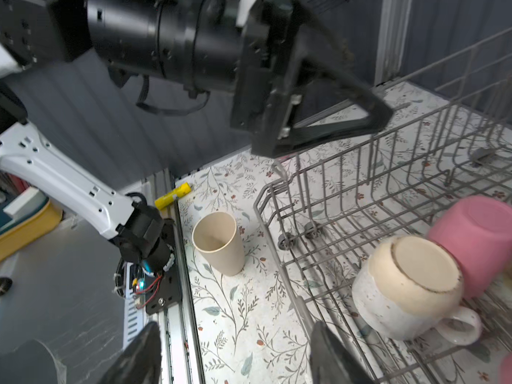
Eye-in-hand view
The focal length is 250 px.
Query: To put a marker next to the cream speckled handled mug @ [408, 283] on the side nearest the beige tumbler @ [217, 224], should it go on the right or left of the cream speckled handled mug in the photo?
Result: left
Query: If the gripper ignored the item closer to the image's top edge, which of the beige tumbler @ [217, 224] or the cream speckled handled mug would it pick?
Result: the cream speckled handled mug
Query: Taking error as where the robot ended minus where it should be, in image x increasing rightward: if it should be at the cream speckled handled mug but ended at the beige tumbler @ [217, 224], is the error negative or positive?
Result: negative
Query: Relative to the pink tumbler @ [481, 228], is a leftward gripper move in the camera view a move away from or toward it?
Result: away from
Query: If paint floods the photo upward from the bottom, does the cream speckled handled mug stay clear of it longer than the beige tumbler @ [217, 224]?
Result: no
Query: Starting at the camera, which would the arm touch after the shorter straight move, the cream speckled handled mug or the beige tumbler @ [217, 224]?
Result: the cream speckled handled mug
